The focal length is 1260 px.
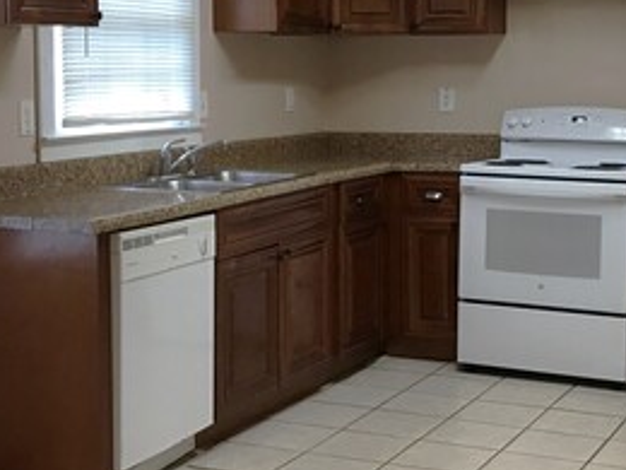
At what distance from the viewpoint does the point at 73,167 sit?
452 centimetres

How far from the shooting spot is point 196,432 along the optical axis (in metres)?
4.32

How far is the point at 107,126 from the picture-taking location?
4.73 metres

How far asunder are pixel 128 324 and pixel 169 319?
0.24m

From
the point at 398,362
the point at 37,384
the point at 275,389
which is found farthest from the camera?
the point at 398,362

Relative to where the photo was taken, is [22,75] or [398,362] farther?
[398,362]

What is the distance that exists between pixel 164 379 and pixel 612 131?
2.60 metres

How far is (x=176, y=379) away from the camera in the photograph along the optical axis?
4113mm

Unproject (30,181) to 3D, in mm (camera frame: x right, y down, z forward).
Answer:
(-960, -182, 4303)

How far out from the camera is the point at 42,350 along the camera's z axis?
383 centimetres

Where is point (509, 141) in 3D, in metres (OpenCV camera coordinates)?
(0.92, -0.44, 5.90)

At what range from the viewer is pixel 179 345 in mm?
4115

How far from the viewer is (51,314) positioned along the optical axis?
3792mm

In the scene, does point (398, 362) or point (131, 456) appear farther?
point (398, 362)

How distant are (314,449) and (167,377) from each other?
0.71 meters

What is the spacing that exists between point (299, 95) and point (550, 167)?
136 cm

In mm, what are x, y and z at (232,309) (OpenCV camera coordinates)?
(-285, 263, 4501)

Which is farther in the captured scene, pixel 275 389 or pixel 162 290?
pixel 275 389

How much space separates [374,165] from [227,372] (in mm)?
1491

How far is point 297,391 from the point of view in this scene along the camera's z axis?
5.05m

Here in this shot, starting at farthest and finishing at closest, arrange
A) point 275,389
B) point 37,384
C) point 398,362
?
point 398,362, point 275,389, point 37,384

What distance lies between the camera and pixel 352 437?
15.2 ft

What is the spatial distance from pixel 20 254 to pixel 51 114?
2.46 ft
